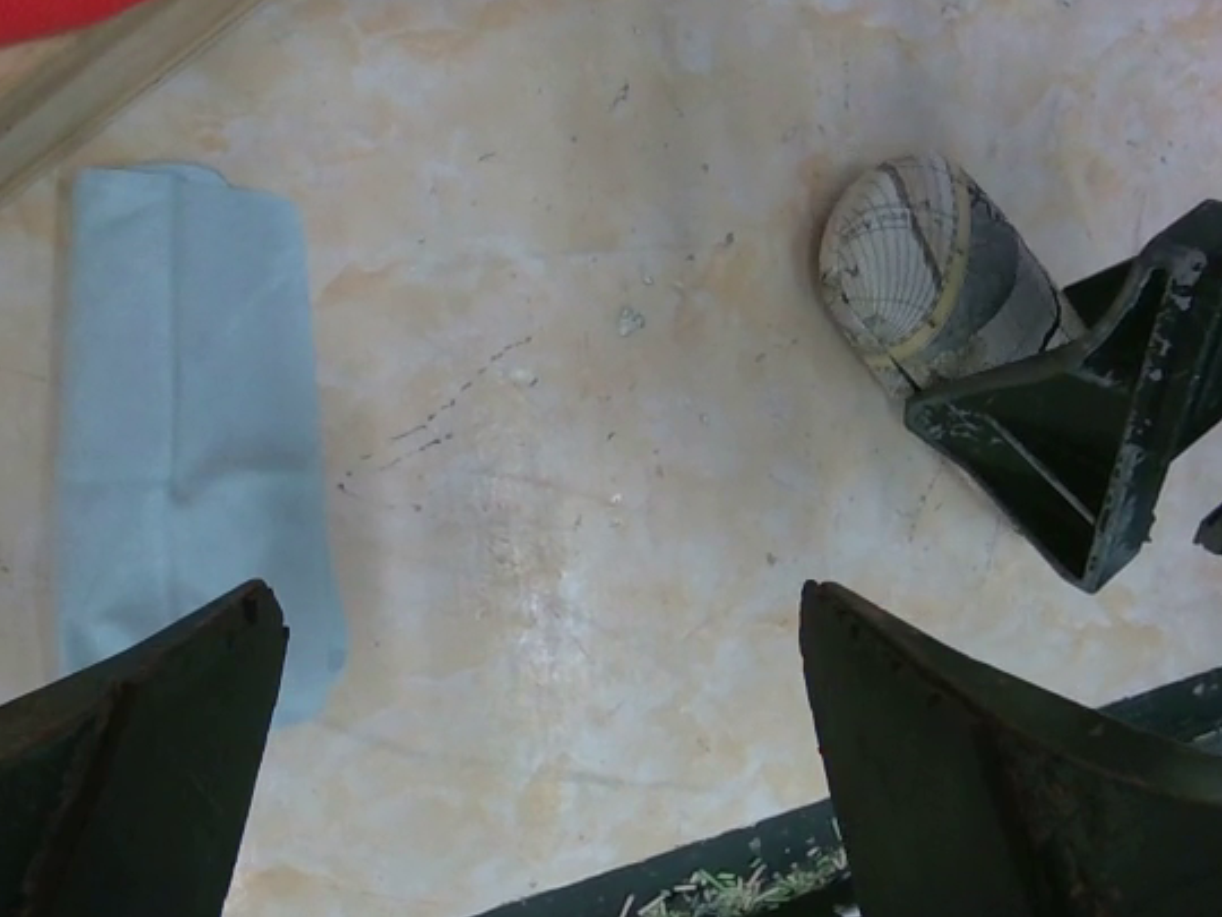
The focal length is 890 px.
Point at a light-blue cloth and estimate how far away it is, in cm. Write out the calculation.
Pixel: (191, 456)
Edges: (59, 444), (320, 444)
Size in the image = 320 - 59 = 261 px
True size ≈ 6.0 cm
Distance from the camera = focal length × true size / size in the image = 890 × 6.0 / 261 = 20.5 cm
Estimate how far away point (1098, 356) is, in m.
0.20
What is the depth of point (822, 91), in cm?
28.5
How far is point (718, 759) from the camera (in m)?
0.28
